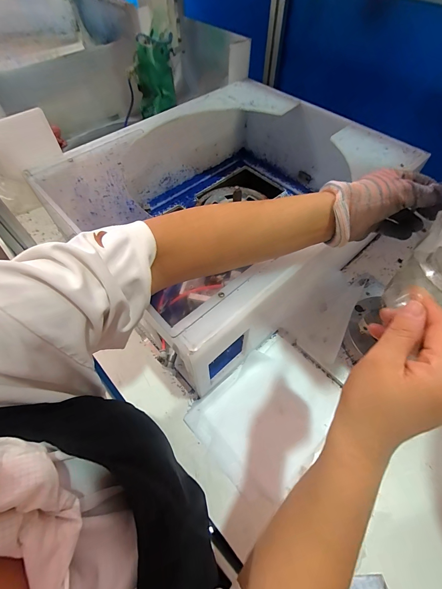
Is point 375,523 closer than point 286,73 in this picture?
Yes

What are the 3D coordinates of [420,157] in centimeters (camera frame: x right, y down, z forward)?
(35.8, -24.7, 49.8)

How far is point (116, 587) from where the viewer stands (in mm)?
194

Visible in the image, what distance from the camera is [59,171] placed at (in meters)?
0.478

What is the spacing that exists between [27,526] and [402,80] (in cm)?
97.0

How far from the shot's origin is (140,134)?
0.540 metres

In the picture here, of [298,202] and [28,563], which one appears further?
[298,202]

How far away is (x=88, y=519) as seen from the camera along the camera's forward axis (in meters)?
0.212

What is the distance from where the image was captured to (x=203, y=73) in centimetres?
75.5

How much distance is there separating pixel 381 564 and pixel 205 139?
813 mm

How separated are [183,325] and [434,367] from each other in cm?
22.7

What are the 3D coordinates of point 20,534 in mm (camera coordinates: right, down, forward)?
(-120, 144, 167)

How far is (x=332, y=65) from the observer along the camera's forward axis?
0.669 metres

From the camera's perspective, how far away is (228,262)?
1.016 ft

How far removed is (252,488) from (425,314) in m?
0.337

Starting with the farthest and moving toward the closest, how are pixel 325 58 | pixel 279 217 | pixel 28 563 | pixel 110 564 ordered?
pixel 325 58 → pixel 279 217 → pixel 110 564 → pixel 28 563

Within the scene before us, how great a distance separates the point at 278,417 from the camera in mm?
433

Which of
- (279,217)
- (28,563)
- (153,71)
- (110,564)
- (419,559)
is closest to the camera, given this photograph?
(28,563)

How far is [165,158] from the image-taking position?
25.07 inches

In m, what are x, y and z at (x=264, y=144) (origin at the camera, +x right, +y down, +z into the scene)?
(0.118, -0.408, 0.756)

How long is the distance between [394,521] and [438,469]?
10.0 cm

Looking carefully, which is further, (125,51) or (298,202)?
(125,51)

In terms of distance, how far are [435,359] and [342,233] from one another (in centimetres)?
15.8
